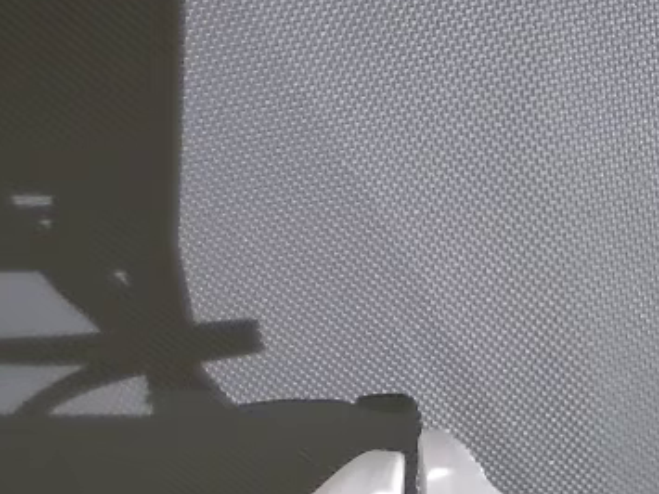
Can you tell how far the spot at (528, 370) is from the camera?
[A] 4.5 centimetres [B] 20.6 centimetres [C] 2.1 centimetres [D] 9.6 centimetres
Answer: D
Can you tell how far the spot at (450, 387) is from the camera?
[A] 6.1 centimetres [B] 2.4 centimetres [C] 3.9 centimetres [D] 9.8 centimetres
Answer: D
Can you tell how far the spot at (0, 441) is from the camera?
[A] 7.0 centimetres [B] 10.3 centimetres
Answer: B
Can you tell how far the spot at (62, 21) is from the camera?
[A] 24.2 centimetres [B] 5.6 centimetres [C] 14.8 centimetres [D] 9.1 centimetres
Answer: D
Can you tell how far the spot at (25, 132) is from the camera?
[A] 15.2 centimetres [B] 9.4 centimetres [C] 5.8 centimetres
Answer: B
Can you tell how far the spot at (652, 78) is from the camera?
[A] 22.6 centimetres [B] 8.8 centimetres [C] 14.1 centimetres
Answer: B
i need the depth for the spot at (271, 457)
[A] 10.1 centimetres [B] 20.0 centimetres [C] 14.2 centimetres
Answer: A
